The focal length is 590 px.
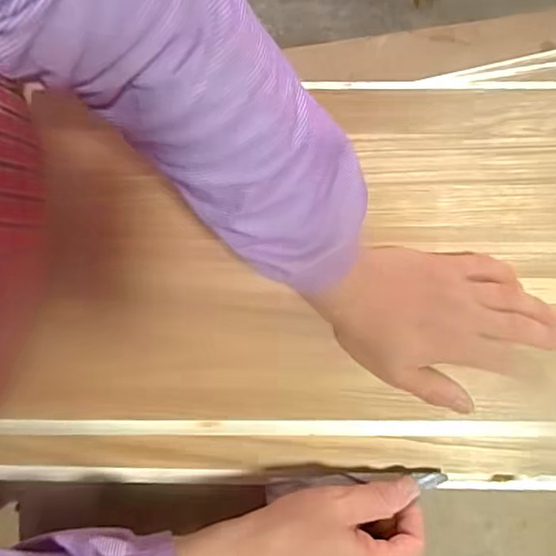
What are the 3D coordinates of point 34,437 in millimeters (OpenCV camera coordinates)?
(-162, 106, 414)

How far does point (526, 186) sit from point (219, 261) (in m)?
0.239

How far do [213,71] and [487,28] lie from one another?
0.406 metres

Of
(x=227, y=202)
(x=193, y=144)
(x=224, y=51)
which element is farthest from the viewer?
(x=227, y=202)

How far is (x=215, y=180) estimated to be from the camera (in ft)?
0.958

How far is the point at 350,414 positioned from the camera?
1.331 ft

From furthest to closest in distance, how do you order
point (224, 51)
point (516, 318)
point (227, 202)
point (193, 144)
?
point (516, 318), point (227, 202), point (193, 144), point (224, 51)

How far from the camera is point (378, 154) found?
449 mm

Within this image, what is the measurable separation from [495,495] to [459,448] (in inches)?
2.80

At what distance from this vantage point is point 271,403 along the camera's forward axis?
41.1 centimetres

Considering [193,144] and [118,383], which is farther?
[118,383]

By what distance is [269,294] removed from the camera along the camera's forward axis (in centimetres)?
43.0

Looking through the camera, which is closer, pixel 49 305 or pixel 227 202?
pixel 227 202

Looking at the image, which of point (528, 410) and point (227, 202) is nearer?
point (227, 202)

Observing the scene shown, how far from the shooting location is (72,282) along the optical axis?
44.8 centimetres

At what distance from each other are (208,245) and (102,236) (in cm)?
8.2

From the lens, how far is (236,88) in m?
0.250

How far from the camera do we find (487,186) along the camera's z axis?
1.431 feet

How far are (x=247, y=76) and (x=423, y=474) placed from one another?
28.2 cm

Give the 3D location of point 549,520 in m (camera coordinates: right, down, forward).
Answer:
(0.201, 0.179, 0.427)

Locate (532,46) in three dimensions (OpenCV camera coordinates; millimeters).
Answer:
(241, -220, 533)

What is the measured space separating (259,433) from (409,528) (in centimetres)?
11.5

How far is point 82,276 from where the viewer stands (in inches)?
17.64
